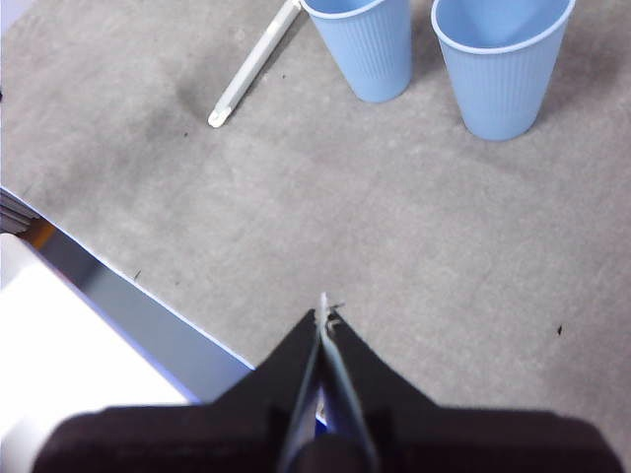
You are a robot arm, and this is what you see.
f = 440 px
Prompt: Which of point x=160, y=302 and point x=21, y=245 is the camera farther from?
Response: Point x=21, y=245 sits farther back.

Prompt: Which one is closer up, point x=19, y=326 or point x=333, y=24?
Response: Point x=333, y=24, by the look of it.

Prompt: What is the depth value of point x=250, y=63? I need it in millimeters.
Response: That's 469 mm.

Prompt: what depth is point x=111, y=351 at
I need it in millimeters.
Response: Point x=111, y=351 sits about 406 mm away.

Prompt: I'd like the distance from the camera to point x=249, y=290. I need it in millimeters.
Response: Somewhere near 371 mm.

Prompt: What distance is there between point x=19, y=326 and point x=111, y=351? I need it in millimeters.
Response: I get 128 mm.

